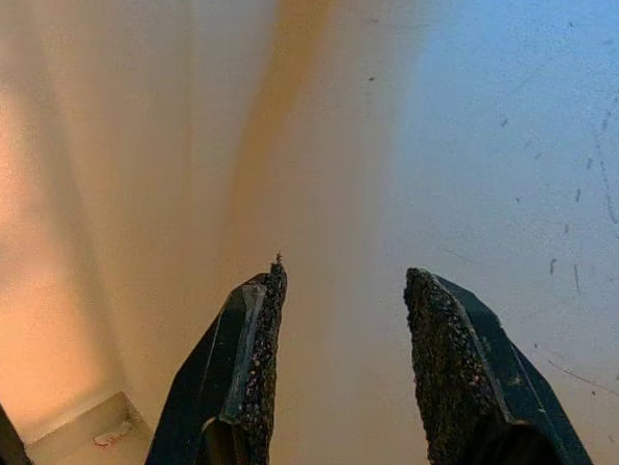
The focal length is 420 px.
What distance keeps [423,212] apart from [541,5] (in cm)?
9.7

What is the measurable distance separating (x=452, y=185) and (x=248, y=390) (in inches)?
6.07

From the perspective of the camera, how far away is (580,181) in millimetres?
158

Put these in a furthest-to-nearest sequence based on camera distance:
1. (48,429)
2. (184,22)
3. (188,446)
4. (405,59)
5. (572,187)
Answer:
(48,429) > (184,22) > (405,59) > (572,187) > (188,446)

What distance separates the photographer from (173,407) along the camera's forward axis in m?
0.070

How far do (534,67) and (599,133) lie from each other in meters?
0.034

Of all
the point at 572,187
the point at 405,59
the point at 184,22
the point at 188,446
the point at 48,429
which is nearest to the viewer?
the point at 188,446

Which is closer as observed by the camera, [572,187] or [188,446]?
[188,446]

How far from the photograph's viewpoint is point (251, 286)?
0.094 metres

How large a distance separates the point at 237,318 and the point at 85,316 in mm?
801

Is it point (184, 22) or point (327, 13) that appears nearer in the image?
point (327, 13)

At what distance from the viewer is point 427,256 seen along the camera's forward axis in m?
0.215

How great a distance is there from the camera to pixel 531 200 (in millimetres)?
172

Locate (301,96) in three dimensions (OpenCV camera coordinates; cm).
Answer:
(-0.5, -8.1, 25.2)

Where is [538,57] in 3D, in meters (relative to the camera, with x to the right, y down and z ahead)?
(0.086, -0.066, 0.158)

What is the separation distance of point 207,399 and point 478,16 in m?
0.175

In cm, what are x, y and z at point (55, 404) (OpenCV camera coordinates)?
(-48.6, 33.1, 79.8)

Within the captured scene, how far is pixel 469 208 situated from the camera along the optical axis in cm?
19.3

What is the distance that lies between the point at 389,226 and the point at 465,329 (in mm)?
147

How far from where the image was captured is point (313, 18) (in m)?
0.232

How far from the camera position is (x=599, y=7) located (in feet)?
0.463

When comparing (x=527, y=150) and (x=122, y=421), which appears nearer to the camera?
(x=527, y=150)

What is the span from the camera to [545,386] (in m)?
0.073
